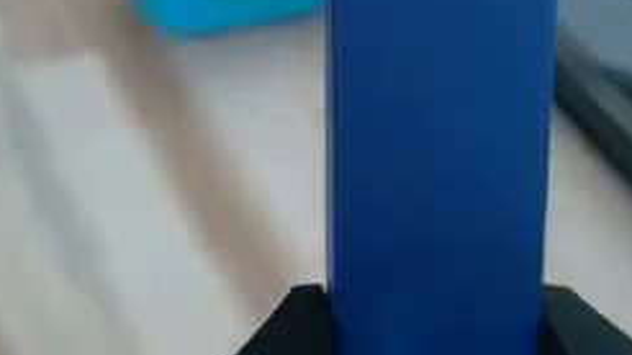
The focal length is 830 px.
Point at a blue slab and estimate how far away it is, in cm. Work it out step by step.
Pixel: (440, 1)
Edge pixels: (330, 253), (540, 253)
Size in the image = 540 − 330 = 210 px
True size ≈ 2.4 cm
Distance = focal length × true size / size in the image = 830 × 2.4 / 210 = 9.5 cm
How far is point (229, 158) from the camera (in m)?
0.424
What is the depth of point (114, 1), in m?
0.485
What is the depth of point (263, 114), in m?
0.448
